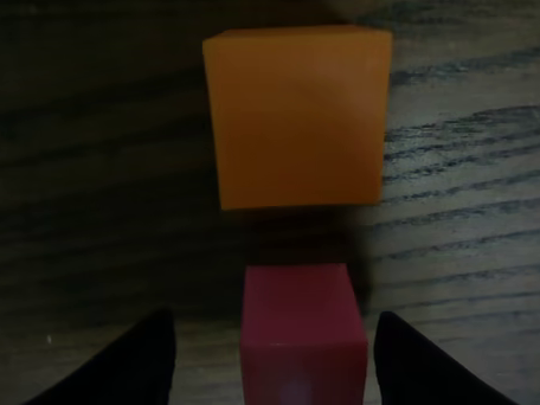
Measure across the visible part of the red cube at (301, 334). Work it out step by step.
Physical span ~ 2.5 cm
Edge pixels: (240, 334), (365, 334)
Apparent span = 365 - 240 = 125 px
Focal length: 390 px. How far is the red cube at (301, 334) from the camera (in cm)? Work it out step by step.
Depth = focal length * physical span / apparent span = 390 * 2.5 / 125 = 7.8 cm
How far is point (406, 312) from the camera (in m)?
0.106
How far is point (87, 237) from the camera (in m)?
0.095
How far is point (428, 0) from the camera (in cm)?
7.4
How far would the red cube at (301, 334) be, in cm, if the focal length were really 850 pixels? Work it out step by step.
Depth = focal length * physical span / apparent span = 850 * 2.5 / 125 = 17.0 cm
